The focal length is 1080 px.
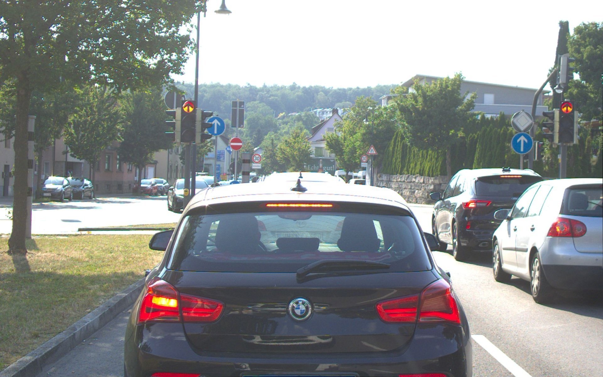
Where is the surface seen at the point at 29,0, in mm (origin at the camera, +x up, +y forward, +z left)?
(2961, 17380, 4369)

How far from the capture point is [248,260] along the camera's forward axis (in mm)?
5488

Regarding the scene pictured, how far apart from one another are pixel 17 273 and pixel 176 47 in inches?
167

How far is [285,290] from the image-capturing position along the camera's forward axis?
191 inches

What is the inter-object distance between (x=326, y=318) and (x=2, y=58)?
12.1 m

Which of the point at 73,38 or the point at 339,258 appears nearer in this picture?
the point at 339,258

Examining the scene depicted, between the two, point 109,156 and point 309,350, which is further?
point 109,156

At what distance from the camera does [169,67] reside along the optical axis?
54.8ft

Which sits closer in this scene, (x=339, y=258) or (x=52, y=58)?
(x=339, y=258)

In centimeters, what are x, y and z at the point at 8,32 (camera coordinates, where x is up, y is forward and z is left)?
(227, 1623, 439)

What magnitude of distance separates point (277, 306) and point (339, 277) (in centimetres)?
32

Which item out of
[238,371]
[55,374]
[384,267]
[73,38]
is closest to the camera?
[238,371]

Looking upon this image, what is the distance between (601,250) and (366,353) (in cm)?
772

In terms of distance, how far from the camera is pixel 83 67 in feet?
52.0

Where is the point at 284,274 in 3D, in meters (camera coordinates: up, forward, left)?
(-0.42, 5.03, 0.07)

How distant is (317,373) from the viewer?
474cm

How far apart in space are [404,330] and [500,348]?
4684 millimetres

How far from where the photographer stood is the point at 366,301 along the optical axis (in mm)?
4842

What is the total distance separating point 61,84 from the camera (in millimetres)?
15798

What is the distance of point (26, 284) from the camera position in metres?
13.2

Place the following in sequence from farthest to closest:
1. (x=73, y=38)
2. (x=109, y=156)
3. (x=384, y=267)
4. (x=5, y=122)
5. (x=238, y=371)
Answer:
(x=109, y=156) > (x=5, y=122) > (x=73, y=38) > (x=384, y=267) > (x=238, y=371)

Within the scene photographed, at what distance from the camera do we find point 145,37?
1584 cm

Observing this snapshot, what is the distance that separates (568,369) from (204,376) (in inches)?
179
